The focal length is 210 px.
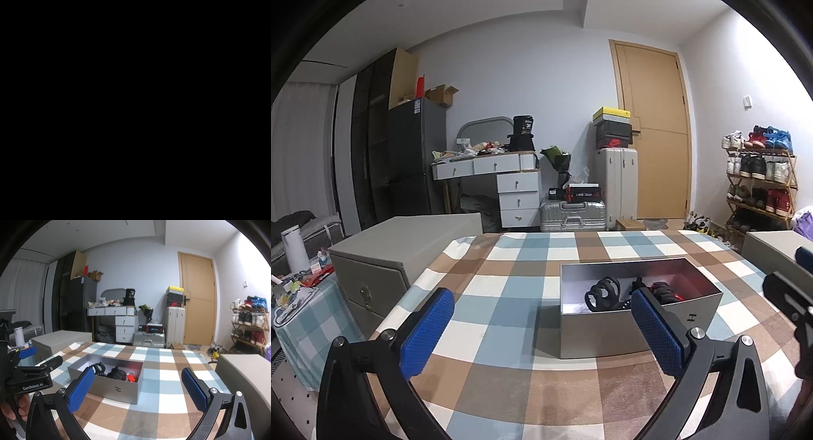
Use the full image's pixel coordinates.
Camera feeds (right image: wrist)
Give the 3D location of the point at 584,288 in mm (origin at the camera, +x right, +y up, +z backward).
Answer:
(55, -74, -262)

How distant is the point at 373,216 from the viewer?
6.204 feet

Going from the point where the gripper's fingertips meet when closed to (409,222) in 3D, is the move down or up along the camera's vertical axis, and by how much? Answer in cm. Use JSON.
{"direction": "up", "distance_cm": 6.4}

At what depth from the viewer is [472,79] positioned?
1754 mm

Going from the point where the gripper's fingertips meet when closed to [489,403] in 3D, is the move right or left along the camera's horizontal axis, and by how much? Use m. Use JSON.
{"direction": "left", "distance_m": 0.046}

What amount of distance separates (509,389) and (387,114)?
8.215ft

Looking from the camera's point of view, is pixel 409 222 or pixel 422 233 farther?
pixel 409 222

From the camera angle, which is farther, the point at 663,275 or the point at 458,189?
the point at 458,189

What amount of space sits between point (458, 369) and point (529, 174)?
5.201 feet

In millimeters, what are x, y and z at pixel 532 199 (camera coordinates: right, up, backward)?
(-79, 262, -1701)

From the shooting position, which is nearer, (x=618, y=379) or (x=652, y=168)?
(x=618, y=379)

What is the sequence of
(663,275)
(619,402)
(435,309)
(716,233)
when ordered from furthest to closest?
(716,233) → (663,275) → (619,402) → (435,309)

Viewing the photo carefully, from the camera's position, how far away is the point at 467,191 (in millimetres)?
2120

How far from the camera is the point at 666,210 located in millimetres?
2100

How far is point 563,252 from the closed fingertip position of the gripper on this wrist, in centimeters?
31.7

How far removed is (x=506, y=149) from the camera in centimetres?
174.1

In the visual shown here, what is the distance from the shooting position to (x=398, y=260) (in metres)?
0.32

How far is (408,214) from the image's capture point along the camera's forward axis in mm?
1786

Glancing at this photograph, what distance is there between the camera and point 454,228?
19.34 inches

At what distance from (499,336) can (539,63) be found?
7.854 feet

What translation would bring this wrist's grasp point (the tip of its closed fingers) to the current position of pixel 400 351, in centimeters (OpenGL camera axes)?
(-4.9, -0.7, 7.9)

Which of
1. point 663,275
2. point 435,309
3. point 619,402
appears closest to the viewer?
point 435,309

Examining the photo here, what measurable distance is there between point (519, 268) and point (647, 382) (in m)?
0.29

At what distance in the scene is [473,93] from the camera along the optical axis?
181.4 cm

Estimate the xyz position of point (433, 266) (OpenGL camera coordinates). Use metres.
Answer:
(-0.221, -0.071, -0.377)

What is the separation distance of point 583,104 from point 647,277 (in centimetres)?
207.9

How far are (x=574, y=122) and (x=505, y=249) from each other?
1.85m
